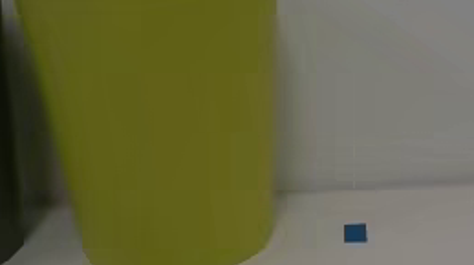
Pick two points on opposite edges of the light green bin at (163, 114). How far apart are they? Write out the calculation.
Actual span ~ 16.5 cm
Opposite edges: (53, 130), (274, 112)
Span in pixels = sqrt((274 - 53)**2 + (130 - 112)**2) = 222 px
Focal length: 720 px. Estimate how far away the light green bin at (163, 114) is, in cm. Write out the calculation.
Distance from the camera = focal length * actual span / span in pixels = 720 * 16.5 / 222 = 53.5 cm
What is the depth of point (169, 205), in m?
0.521
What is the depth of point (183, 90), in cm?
48.7
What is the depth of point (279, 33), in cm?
65.0
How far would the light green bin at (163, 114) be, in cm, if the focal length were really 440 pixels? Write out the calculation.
Distance from the camera = focal length * actual span / span in pixels = 440 * 16.5 / 222 = 32.7 cm
